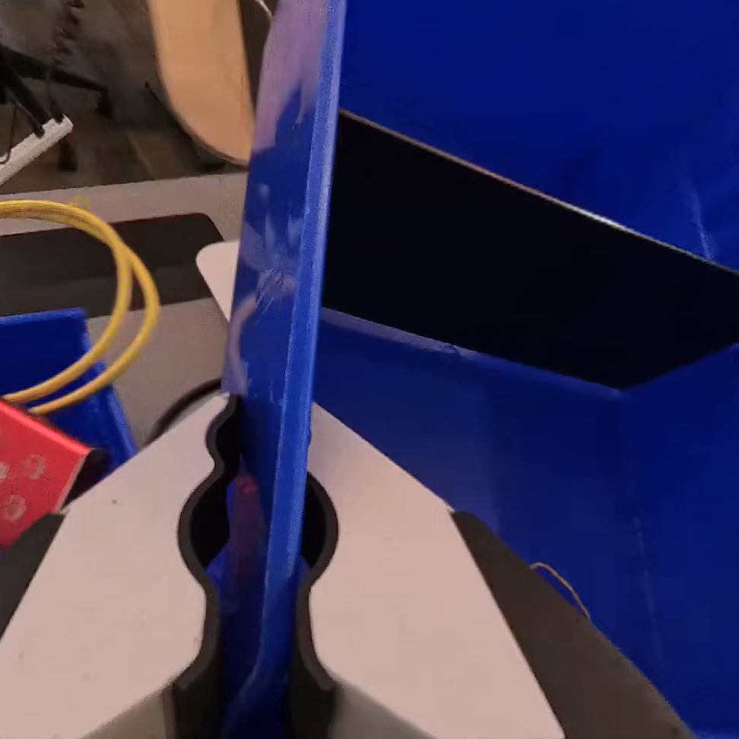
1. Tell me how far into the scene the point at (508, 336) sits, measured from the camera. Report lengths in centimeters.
It's about 25.3 centimeters away.
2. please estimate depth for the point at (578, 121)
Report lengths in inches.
It's about 12.5 inches away.
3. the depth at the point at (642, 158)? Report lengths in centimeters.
About 33.0 centimeters.
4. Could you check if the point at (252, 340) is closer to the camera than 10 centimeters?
nope
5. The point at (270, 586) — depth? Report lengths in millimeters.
Looks like 87 millimeters.
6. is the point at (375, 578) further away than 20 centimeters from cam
nope
